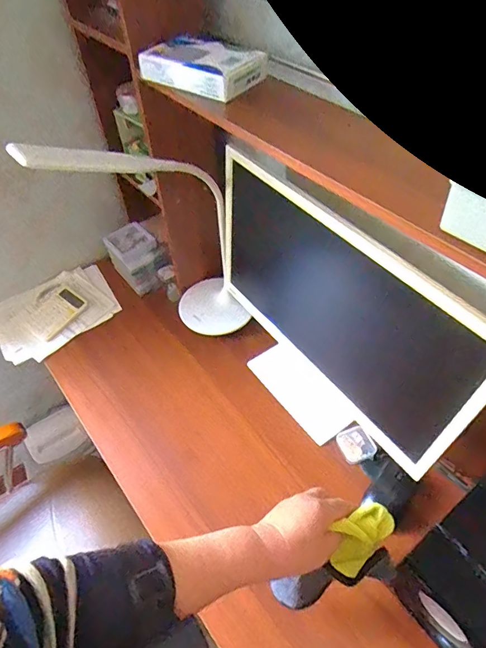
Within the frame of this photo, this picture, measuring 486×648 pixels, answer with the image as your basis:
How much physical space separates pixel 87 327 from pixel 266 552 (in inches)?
27.47

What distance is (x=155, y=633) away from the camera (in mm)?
340

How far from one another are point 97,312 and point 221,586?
71.3cm

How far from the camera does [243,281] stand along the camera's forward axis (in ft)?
2.841

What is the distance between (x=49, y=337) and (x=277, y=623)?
71.1 cm

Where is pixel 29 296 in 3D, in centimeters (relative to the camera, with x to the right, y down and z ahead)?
(-54.1, -6.9, 107.4)

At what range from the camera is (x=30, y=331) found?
94.6cm

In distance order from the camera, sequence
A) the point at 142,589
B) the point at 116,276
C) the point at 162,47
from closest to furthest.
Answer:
the point at 142,589 < the point at 162,47 < the point at 116,276

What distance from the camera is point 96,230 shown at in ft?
3.723

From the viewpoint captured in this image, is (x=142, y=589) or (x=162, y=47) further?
(x=162, y=47)

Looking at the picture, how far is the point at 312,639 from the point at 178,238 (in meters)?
0.731

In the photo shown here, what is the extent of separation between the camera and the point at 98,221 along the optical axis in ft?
3.690

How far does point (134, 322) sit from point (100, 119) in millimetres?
427

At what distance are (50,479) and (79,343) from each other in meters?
0.366

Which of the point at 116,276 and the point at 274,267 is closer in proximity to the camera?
the point at 274,267

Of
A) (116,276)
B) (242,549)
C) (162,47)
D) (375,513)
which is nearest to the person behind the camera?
(242,549)

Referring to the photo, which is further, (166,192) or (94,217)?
(94,217)

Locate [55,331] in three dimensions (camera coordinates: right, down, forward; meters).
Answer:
(-0.421, 0.017, 0.952)

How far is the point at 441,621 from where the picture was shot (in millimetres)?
519

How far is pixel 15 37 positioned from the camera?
796 mm

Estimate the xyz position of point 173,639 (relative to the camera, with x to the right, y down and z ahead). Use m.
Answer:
(-0.056, 0.254, 0.341)

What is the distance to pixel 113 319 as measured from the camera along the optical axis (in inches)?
38.72

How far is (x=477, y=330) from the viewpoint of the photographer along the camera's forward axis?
0.444m
